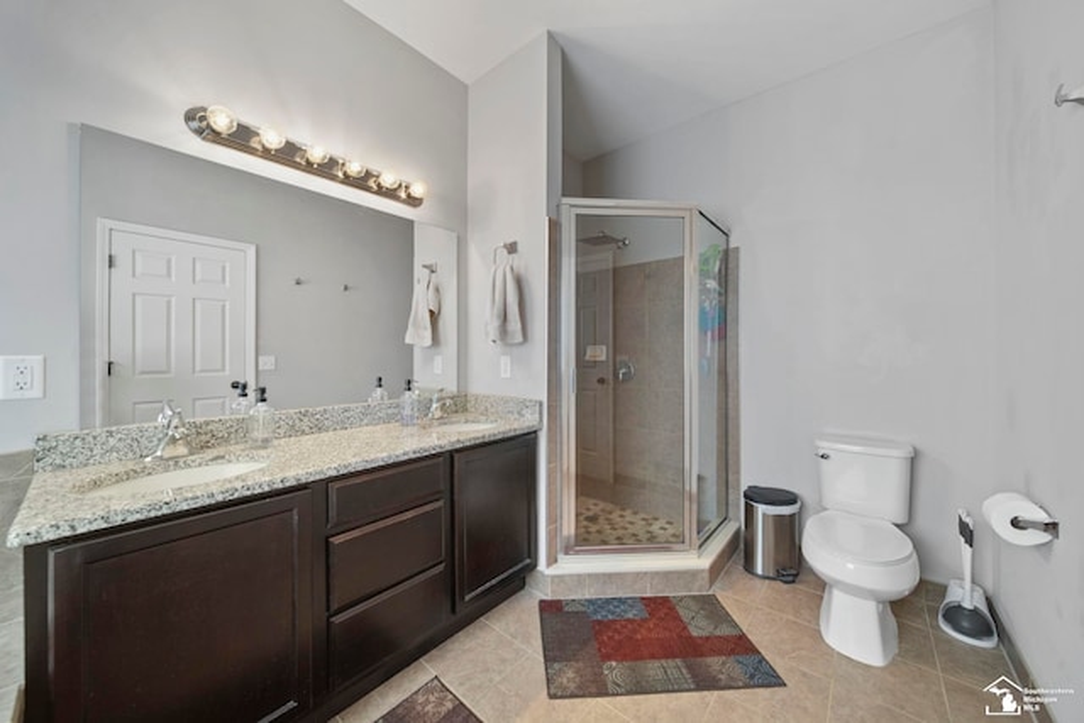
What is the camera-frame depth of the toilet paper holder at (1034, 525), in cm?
125.2
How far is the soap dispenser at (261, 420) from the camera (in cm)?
159.1
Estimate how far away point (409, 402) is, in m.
2.064
